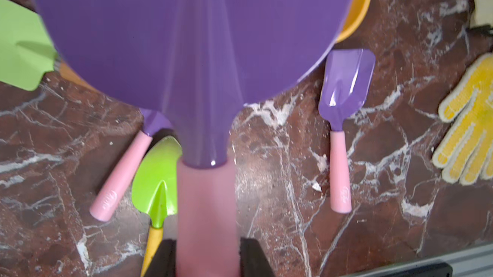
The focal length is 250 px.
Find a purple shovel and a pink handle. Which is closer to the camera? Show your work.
Purple shovel: pixel (349, 63), depth: about 31.8 cm
Pink handle: pixel (119, 179), depth: about 28.1 cm
Depths: 28.1 < 31.8
Closer: pink handle
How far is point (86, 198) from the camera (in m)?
0.301
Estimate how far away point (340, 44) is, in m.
0.332
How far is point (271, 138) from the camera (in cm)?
33.5
